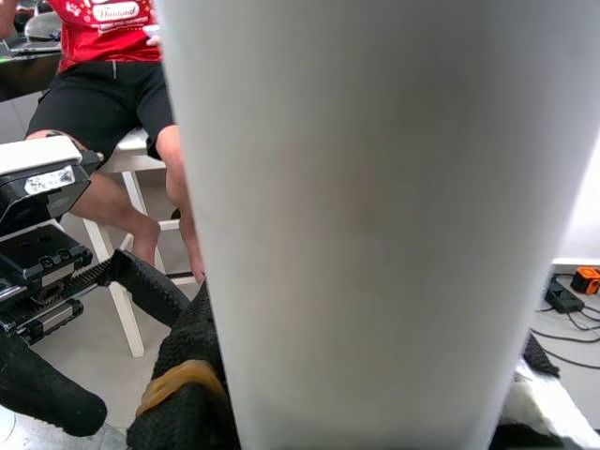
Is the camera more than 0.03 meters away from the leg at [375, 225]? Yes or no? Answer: yes
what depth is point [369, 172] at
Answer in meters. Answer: 0.048
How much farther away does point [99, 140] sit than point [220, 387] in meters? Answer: 0.846
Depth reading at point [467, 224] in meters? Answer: 0.049
